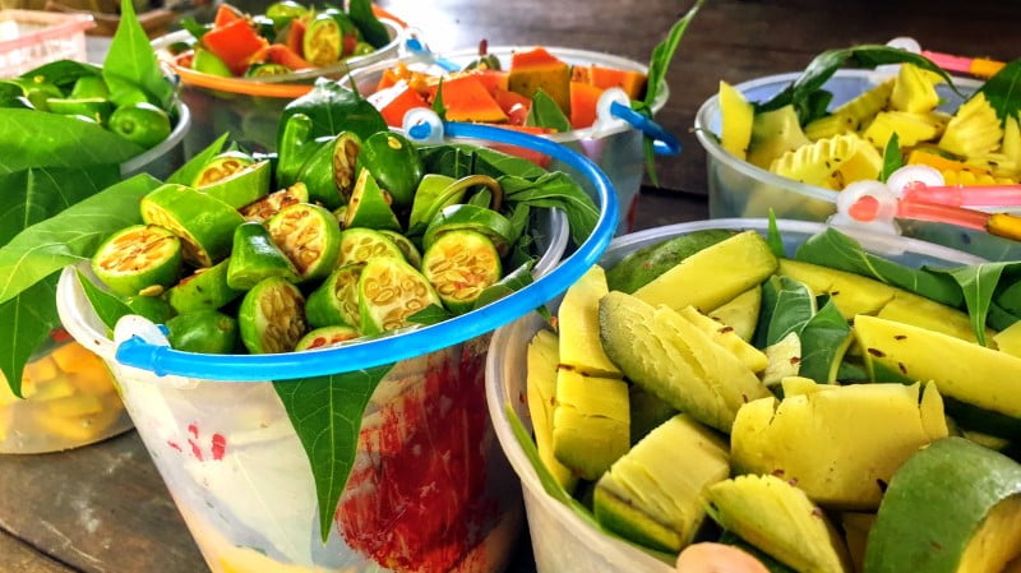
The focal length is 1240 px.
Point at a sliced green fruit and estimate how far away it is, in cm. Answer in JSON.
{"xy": [832, 437], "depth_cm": 42.8}
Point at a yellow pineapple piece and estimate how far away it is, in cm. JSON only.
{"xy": [831, 162], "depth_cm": 59.5}
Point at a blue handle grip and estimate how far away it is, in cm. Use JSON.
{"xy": [415, 337], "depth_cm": 43.7}
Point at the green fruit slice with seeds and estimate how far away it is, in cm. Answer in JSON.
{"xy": [193, 221], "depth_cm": 51.2}
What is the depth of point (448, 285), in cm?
49.9
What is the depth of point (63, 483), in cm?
59.5
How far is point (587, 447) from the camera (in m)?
0.447
